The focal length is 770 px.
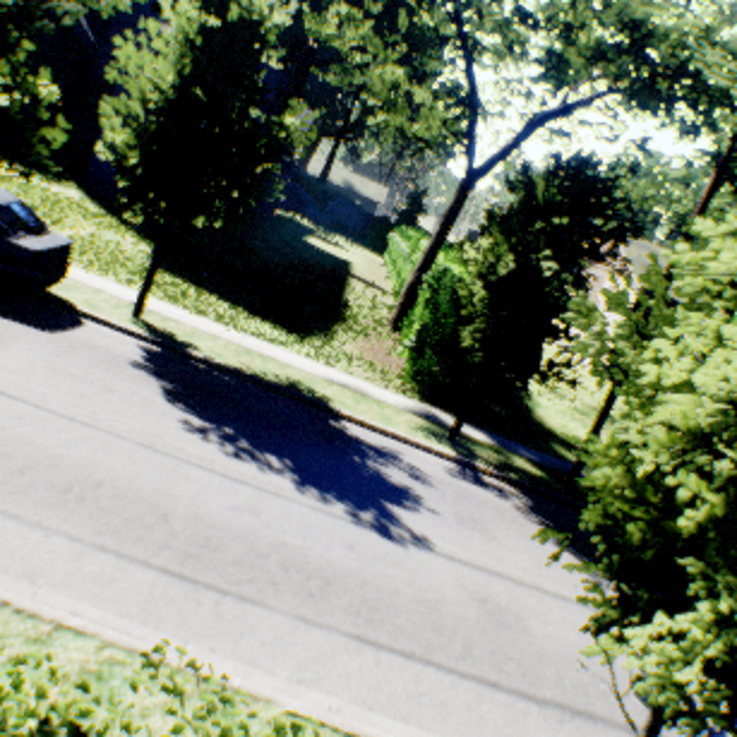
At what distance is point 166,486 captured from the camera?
9272 mm

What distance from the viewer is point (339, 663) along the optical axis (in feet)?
24.0

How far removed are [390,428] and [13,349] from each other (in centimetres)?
706

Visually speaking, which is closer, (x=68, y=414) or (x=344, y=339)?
(x=68, y=414)

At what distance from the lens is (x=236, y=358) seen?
51.3 ft

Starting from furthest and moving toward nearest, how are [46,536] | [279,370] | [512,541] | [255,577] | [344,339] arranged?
[344,339]
[279,370]
[512,541]
[255,577]
[46,536]

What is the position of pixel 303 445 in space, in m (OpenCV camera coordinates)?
(-1.07, 1.24, 12.61)

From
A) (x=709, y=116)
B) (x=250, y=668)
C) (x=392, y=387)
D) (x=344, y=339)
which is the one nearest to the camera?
(x=250, y=668)

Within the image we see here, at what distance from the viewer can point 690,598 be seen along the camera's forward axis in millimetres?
4585

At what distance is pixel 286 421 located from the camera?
13.5 metres

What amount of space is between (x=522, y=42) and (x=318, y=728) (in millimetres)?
20225

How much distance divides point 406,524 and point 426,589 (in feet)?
5.80

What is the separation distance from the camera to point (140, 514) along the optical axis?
8.39m

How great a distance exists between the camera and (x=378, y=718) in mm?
6782

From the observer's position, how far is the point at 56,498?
315 inches

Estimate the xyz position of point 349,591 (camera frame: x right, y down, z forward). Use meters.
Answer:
(-0.22, 2.47, 8.64)

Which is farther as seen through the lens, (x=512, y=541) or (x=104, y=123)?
(x=104, y=123)

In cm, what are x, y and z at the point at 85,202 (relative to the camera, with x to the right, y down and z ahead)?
(-913, -535, 2430)

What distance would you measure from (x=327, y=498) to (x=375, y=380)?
8.37 m

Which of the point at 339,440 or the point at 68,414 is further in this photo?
the point at 339,440

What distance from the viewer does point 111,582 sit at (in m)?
7.06

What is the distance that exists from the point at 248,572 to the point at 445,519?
4.52 metres

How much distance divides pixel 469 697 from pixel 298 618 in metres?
1.82
